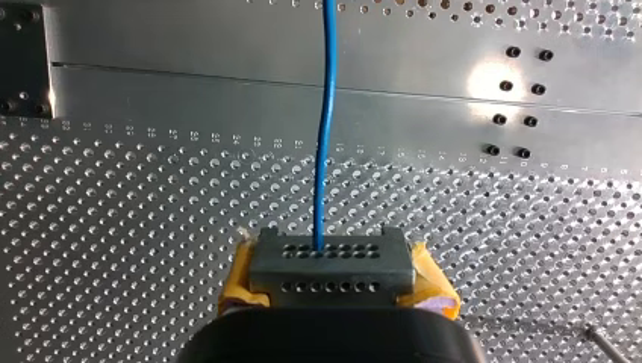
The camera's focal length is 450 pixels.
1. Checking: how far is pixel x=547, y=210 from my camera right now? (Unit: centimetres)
46.1 centimetres.
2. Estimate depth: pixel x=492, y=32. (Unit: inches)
16.1 inches.
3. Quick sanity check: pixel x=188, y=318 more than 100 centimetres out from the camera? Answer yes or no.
No.
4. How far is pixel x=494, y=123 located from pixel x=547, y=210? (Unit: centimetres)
10.9 centimetres.
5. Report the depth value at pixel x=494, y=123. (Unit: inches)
17.1 inches.
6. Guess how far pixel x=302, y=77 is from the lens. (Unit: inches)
16.5 inches.
